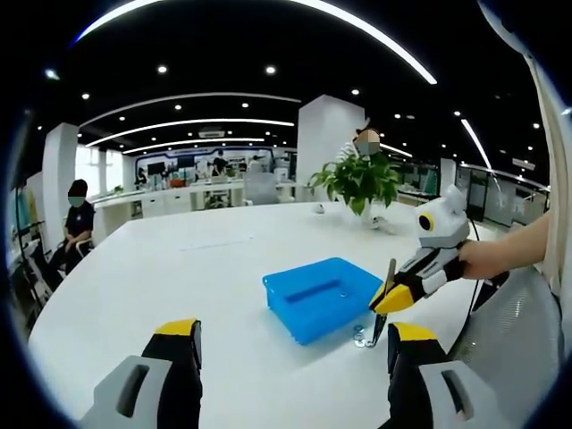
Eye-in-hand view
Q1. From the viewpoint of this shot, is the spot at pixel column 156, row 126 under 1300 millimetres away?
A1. nope

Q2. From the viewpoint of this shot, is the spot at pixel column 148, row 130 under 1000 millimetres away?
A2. nope

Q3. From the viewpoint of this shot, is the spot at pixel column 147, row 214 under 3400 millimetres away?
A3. yep

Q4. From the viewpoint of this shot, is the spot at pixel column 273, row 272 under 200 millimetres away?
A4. nope

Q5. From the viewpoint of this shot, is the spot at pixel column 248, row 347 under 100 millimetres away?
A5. nope

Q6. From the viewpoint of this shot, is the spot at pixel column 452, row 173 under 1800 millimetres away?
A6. nope

